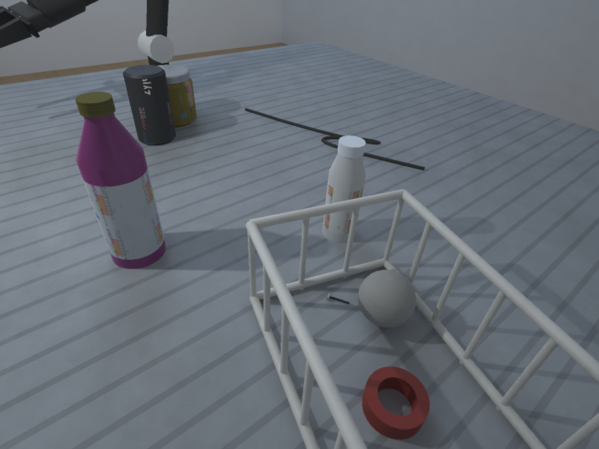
As for the can near x=150, y=104 and the point at x=528, y=278, the farther away is the can near x=150, y=104.
The bottle near x=118, y=184 is at a depth of 356 mm.
The distance between the lens and the ball near x=387, y=298 is 343 mm.
Comparing the point at x=200, y=266 and the point at x=120, y=151, the more distant object is the point at x=200, y=266.
Seen from the camera, the point at x=588, y=358 lies at a depth of 234 mm.
